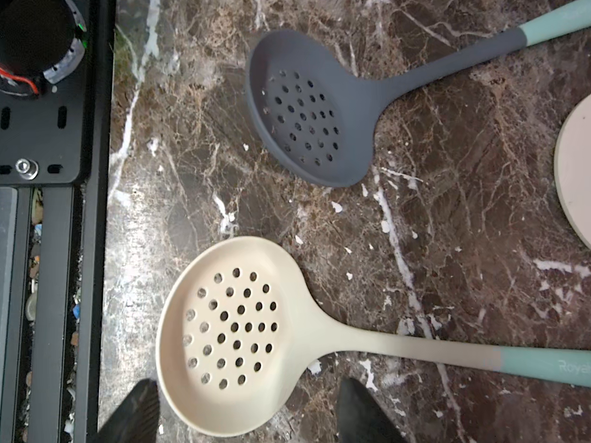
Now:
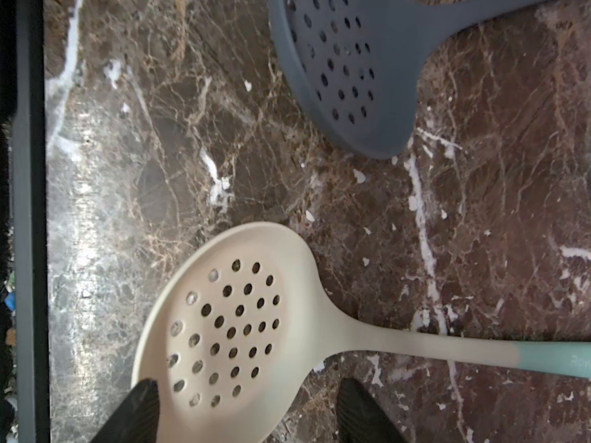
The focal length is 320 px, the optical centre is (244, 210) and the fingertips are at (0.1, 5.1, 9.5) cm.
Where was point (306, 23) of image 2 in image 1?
[277, 101]
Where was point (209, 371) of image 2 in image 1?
[217, 356]
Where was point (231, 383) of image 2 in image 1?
[236, 371]
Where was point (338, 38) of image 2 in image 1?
[304, 109]
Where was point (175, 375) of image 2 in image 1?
[189, 353]
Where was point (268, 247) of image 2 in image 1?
[262, 260]
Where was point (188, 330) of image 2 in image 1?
[199, 318]
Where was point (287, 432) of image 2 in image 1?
[292, 430]
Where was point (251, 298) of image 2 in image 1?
[250, 301]
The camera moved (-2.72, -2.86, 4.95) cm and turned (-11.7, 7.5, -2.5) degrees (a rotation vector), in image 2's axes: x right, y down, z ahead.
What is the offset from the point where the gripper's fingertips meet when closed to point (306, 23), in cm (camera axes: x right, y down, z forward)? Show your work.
Same point in image 1: (277, 101)
Lens distortion: small
Without the rotation = (277, 101) rotated by (11.7, -7.5, 2.5) degrees = (243, 23)
Parallax in x = 243 - 306 = -63 px
Pixels from centre = 243 - 244 = -1 px
Depth = (focal length * move right - pixels from centre * move ahead) / parallax = (320 * (-2.72) - (-1) * 4.95) / (-63) = (-870.4 - (-4.95)) / (-63) = -865.45 / (-63) = 13.7 cm
Right of the camera ~ 2.6 cm
Down from the camera ~ -7.5 cm
From the fingertips = (right, down, depth) - fingertips = (2.6, -7.5, 13.7) - (0.1, 5.1, 9.5) = (2.5, -12.6, 4.2) cm
If I closed now, would that point be between the fingertips? no
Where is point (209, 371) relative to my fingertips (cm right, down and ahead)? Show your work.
Same point in image 1: (217, 356)
Lens distortion: small
Without the rotation = (217, 356) rotated by (11.7, -7.5, 2.5) degrees = (173, 283)
Parallax in y = 283 - 371 = -88 px
Pixels from centre = 283 - 210 = 73 px
Depth = (focal length * move down - pixels from centre * move ahead) / parallax = (320 * (-2.86) - 73 * 4.95) / (-88) = (-915.2 - 361.35) / (-88) = -1276.55 / (-88) = 14.5 cm
Right of the camera ~ -1.6 cm
Down from the camera ~ 6.8 cm
From the fingertips = (right, down, depth) - fingertips = (-1.6, 6.8, 14.5) - (0.1, 5.1, 9.5) = (-1.7, 1.7, 5.0) cm
If I closed now, would that point be between the fingertips? no
